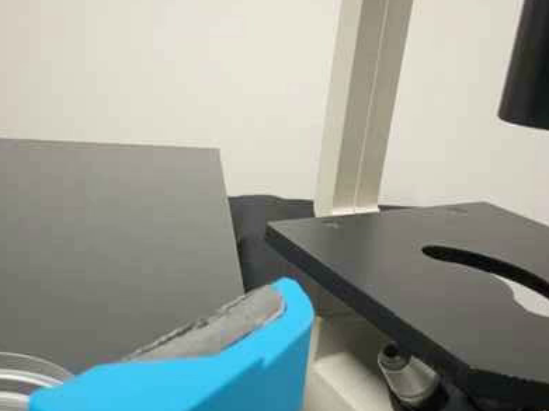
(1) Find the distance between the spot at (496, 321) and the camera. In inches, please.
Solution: I'd estimate 10.6 inches.
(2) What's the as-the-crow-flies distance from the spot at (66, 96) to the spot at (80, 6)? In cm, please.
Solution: I get 13.7 centimetres.
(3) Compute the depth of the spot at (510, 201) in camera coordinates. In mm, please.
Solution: The depth is 1056 millimetres.
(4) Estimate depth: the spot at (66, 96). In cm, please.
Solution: I'd estimate 93.6 centimetres.
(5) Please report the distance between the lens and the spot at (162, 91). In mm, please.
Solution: Looks like 941 millimetres.
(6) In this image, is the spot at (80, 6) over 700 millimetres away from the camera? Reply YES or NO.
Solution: YES
